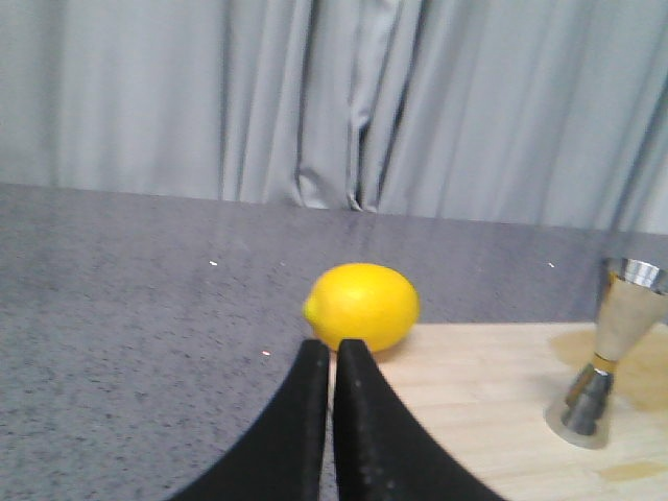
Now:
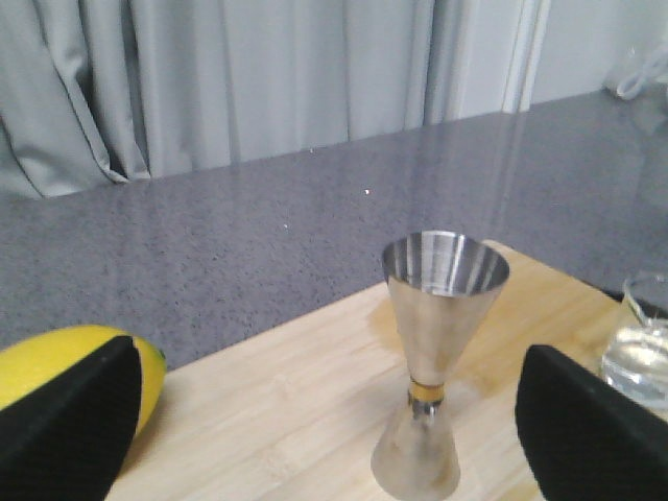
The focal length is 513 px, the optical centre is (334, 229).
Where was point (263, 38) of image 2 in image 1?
[489, 127]
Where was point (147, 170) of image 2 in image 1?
[376, 206]
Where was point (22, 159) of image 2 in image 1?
[301, 176]
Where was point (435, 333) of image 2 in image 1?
[623, 314]
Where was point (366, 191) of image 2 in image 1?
[550, 264]
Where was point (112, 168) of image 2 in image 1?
[355, 198]
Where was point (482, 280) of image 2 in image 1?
[662, 294]
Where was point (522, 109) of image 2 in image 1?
out of view
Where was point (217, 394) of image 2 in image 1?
[437, 345]
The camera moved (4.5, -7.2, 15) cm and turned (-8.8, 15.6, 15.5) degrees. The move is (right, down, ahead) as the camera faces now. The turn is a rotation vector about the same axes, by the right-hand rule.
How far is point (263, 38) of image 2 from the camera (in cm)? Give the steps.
Same point in image 1: (489, 127)
Lens distortion: small
Without the rotation = (489, 127) rotated by (8.8, -15.6, -15.5) degrees = (306, 28)
Shift in x = 306 − 263 = 43 px
Pixels from centre = 306 − 334 = -28 px
Depth = (focal length × move right − pixels from centre × move ahead) ÷ shift = (513 × 4.5 − (-28) × 15) ÷ 43 = (2308.5 − (-420)) ÷ 43 = 2728.5 ÷ 43 = 63.5 cm
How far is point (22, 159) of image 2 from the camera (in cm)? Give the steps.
Same point in image 1: (301, 176)
Lens distortion: small
Without the rotation = (301, 176) rotated by (8.8, -15.6, -15.5) degrees = (127, 121)
Shift in x = 127 − 22 = 105 px
Pixels from centre = 127 − 334 = -207 px
Depth = (focal length × move right − pixels from centre × move ahead) ÷ shift = (513 × 4.5 − (-207) × 15) ÷ 105 = (2308.5 − (-3105)) ÷ 105 = 5413.5 ÷ 105 = 51.6 cm
